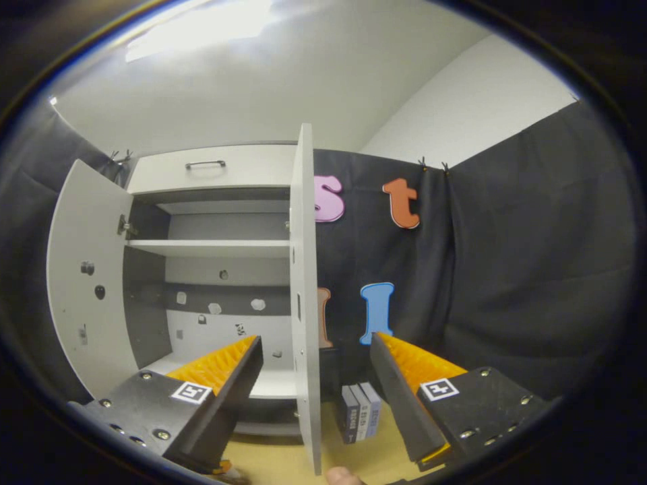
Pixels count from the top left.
1. Give me the depth of the point at column 172, row 279.
67.3 centimetres
2. Give me the depth of the point at column 449, row 128.
104.6 centimetres
3. Give me the depth of the point at column 186, row 300.
67.6 centimetres
4. Give me the depth of the point at column 271, row 108.
153.1 centimetres
